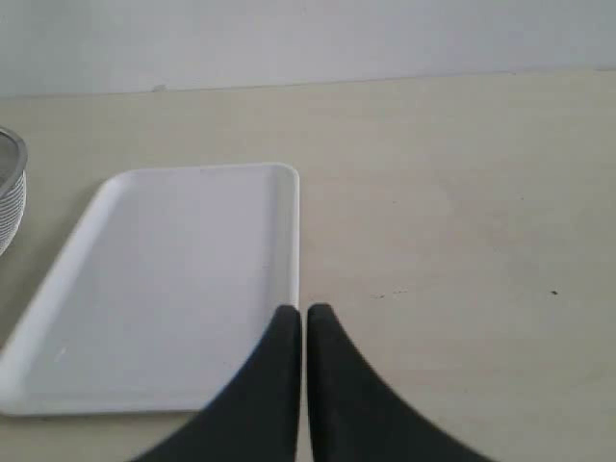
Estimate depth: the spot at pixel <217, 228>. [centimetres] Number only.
44.6

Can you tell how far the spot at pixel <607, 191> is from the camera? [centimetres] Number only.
45.7

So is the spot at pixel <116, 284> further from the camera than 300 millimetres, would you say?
Yes

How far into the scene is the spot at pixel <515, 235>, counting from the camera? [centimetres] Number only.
41.4

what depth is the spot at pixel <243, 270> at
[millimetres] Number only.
398

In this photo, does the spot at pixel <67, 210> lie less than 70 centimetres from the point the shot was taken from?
Yes

